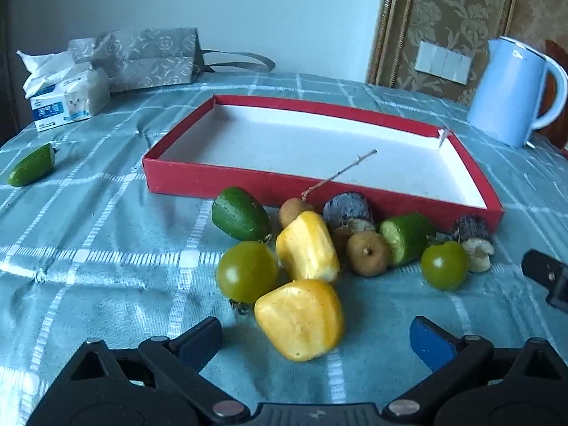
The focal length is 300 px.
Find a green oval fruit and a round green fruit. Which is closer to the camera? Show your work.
Green oval fruit: at (240, 213), depth ≈ 19.4 cm
Round green fruit: at (247, 272), depth ≈ 15.3 cm
Depths: 15.3 < 19.4
Answer: round green fruit
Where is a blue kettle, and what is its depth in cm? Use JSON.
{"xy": [516, 90], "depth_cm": 45.7}
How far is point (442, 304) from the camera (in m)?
0.19
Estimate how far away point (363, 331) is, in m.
0.17
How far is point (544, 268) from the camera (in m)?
0.15
